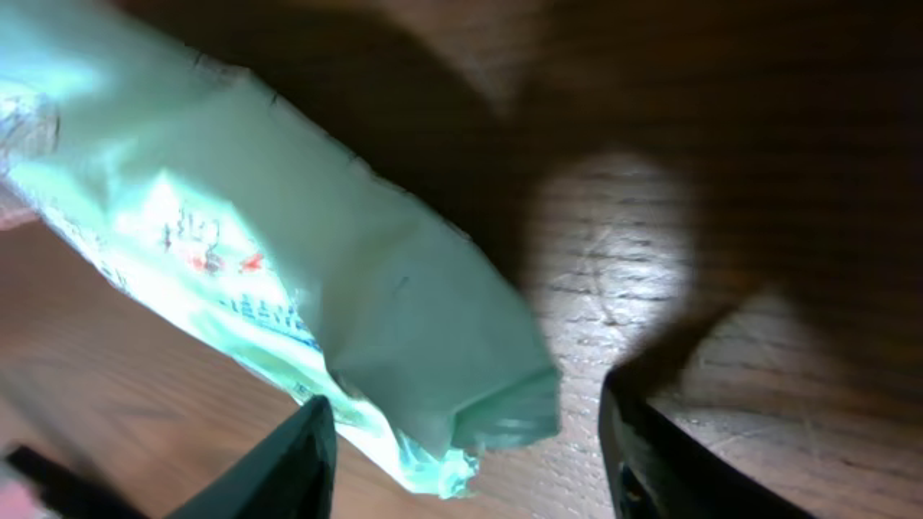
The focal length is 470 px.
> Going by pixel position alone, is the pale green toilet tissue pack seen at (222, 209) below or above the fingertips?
above
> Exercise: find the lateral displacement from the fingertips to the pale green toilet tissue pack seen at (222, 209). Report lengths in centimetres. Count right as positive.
-3.6
